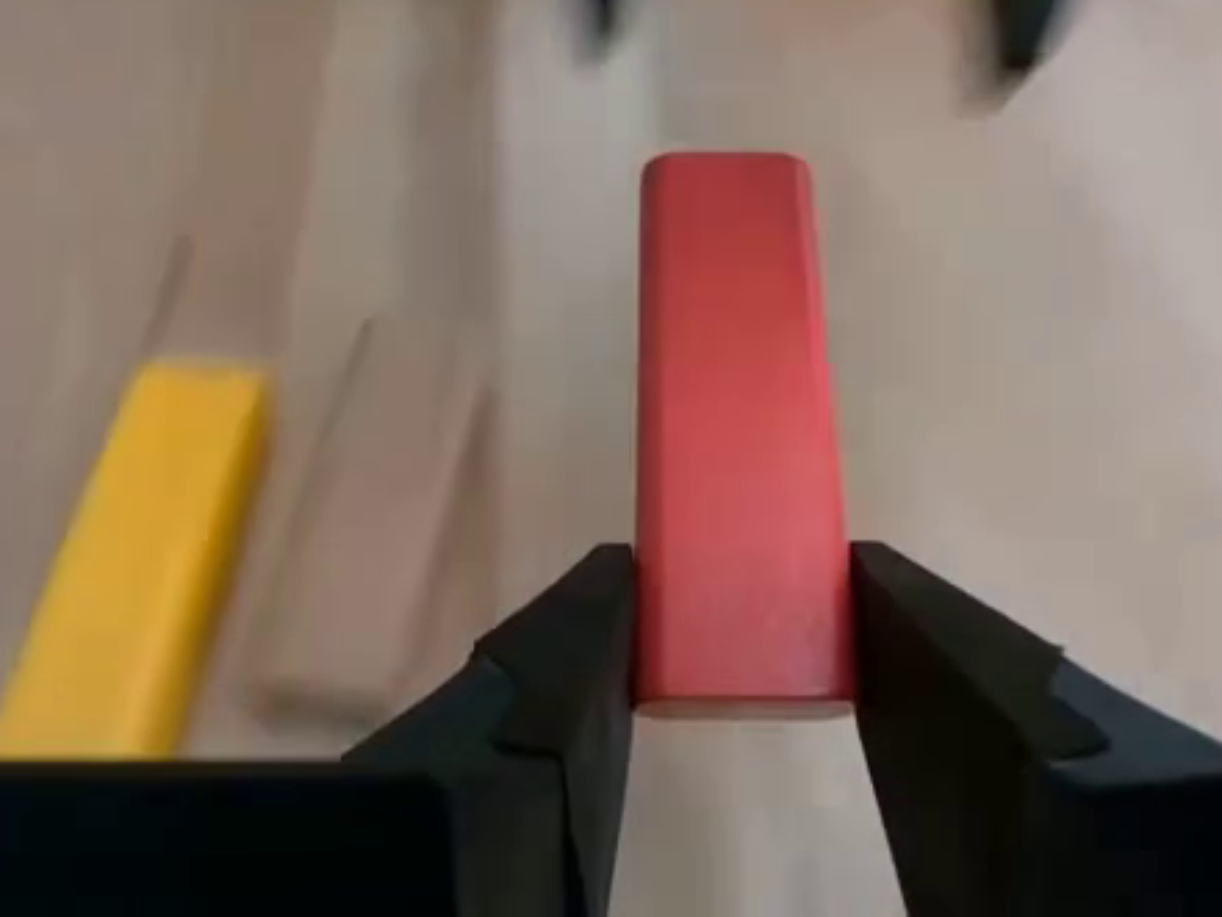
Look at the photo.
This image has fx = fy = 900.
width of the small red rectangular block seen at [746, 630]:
2.3 centimetres.
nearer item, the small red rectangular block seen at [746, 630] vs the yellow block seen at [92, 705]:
The small red rectangular block.
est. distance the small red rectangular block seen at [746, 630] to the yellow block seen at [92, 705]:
10.2 centimetres.
